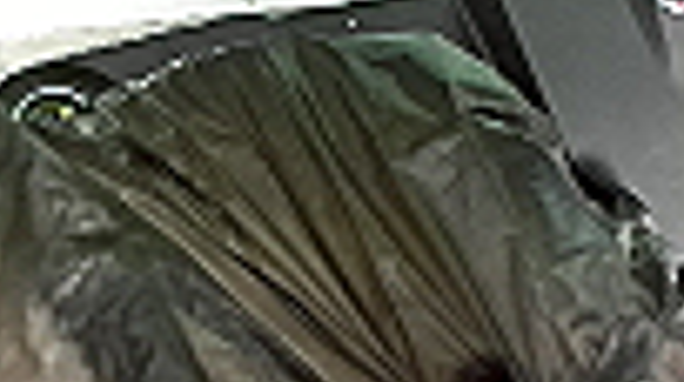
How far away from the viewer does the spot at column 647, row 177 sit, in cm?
54.2
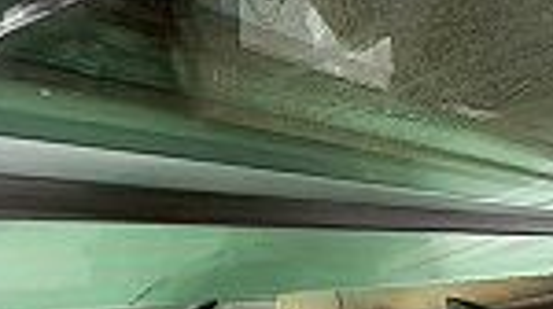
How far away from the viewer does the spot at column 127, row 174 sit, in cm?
15.3
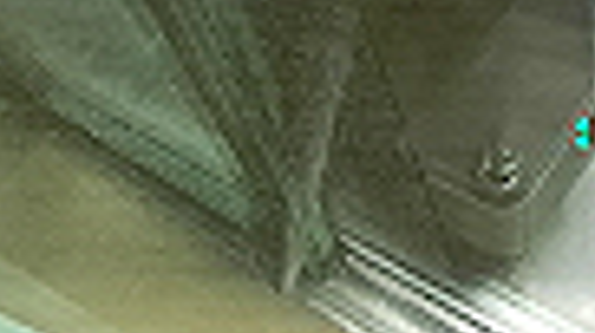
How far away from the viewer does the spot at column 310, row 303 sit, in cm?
108.7
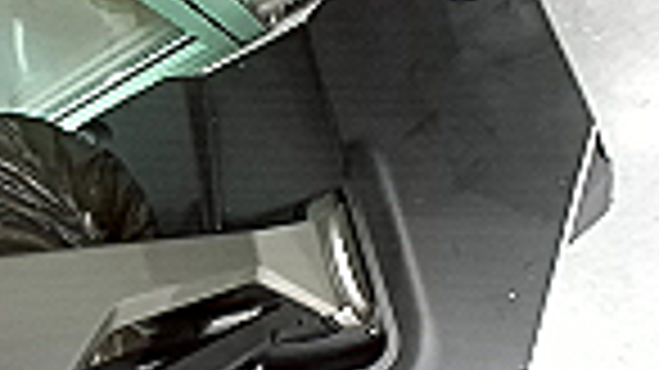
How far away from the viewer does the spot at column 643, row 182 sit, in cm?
57.6
